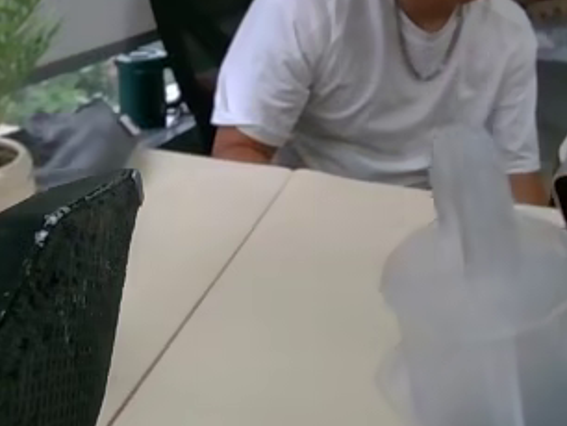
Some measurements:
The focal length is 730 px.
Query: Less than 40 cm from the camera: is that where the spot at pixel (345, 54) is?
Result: No
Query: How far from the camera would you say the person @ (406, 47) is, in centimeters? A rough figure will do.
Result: 105
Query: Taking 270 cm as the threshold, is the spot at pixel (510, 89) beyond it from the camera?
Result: No
